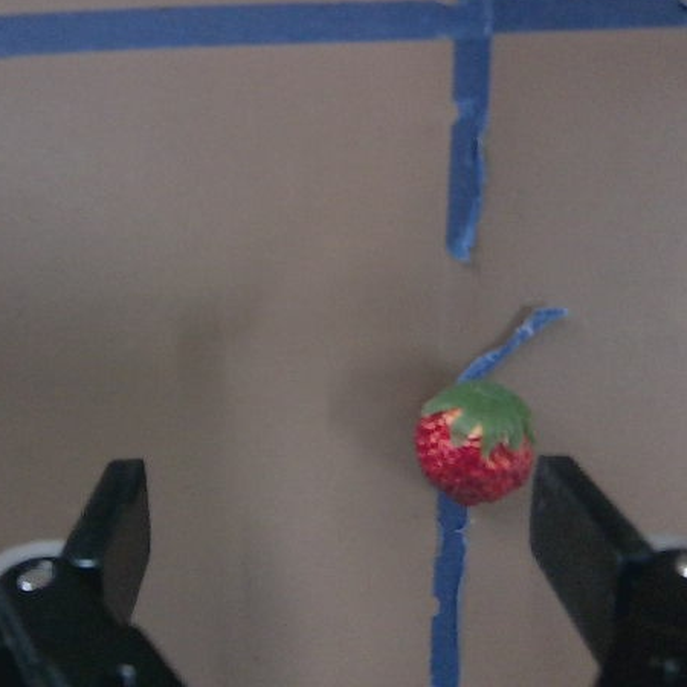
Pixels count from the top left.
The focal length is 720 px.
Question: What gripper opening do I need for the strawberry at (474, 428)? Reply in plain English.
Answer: The strawberry at (474, 428) has a width of 0.031m.

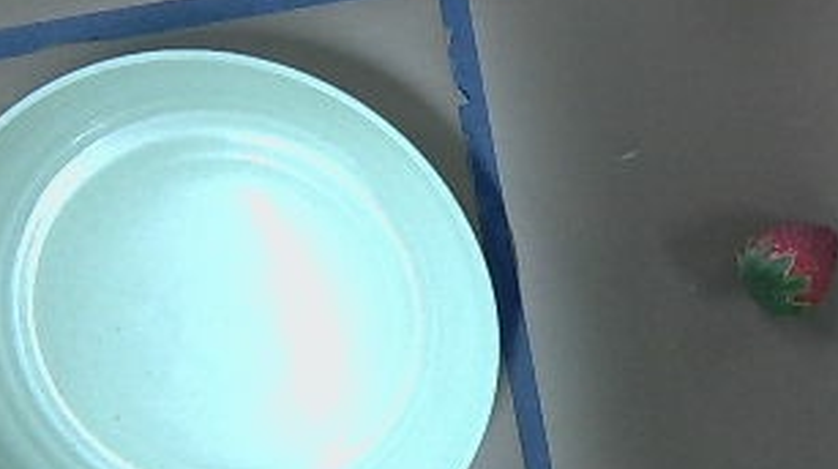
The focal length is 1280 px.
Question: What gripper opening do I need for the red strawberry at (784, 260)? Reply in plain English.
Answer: The red strawberry at (784, 260) has a width of 0.032m.

